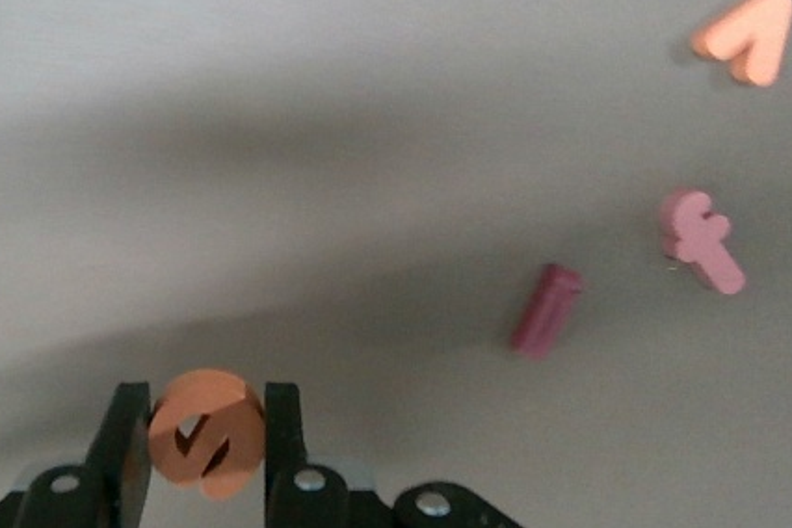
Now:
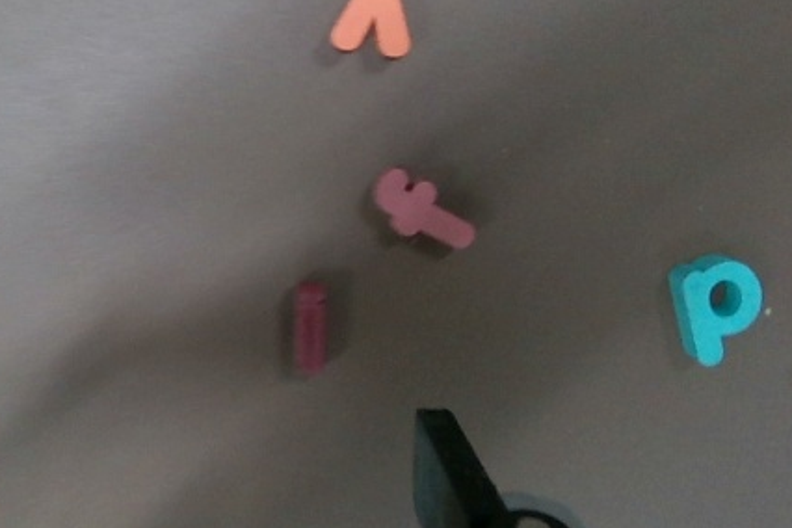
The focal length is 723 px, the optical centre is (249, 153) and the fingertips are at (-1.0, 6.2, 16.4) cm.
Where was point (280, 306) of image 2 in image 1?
[524, 279]
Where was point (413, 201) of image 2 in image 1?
[703, 230]
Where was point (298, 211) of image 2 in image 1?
[585, 193]
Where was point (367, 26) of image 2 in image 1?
[743, 41]
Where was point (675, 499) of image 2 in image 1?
out of view
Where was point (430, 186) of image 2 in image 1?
[725, 223]
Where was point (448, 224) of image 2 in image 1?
[724, 265]
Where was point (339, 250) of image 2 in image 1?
[604, 247]
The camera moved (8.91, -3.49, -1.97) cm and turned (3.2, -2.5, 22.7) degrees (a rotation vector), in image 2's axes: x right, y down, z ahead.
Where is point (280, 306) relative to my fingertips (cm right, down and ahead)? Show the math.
Match in image 1: (524, 279)
Lens distortion: small
Without the rotation = (524, 279) rotated by (-3.2, 2.5, -22.7) degrees = (598, 197)
Disparity in x = 598 - 280 = 318 px
Pixels from centre = 598 - 249 = 349 px
Depth = (focal length × move right - pixels from centre × move ahead) / disparity = (723 × 8.91 - 349 × (-1.97)) / 318 = (6441.93 - (-687.53)) / 318 = 7129.46 / 318 = 22.4 cm
Right of the camera = (x - centre x) × depth / focal length = (280 - 249) × 22.4 / 723 = 1.0 cm
Down from the camera = (y - centre y) × depth / focal length = (306 - 153) × 22.4 / 723 = 4.7 cm
Offset = (right, down, depth) - fingertips = (1.0, 4.7, 22.4) - (-1.0, 6.2, 16.4) = (2.0, -1.5, 6.0) cm
Is that point where the fingertips would close? no
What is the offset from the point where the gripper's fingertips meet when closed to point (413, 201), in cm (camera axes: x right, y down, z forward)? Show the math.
Match in image 1: (703, 230)
Lens distortion: small
Without the rotation = (703, 230) rotated by (-3.2, 2.5, -22.7) degrees = (750, 79)
Disparity in x = 750 - 413 = 337 px
Pixels from centre = 750 - 249 = 501 px
Depth = (focal length × move right - pixels from centre × move ahead) / disparity = (723 × 8.91 - 501 × (-1.97)) / 337 = (6441.93 - (-986.97)) / 337 = 7428.9 / 337 = 22.0 cm
Right of the camera = (x - centre x) × depth / focal length = (413 - 249) × 22.0 / 723 = 5.0 cm
Down from the camera = (y - centre y) × depth / focal length = (201 - 153) × 22.0 / 723 = 1.5 cm
Offset = (right, down, depth) - fingertips = (5.0, 1.5, 22.0) - (-1.0, 6.2, 16.4) = (6.0, -4.7, 5.6) cm
Is that point where the fingertips would close? no
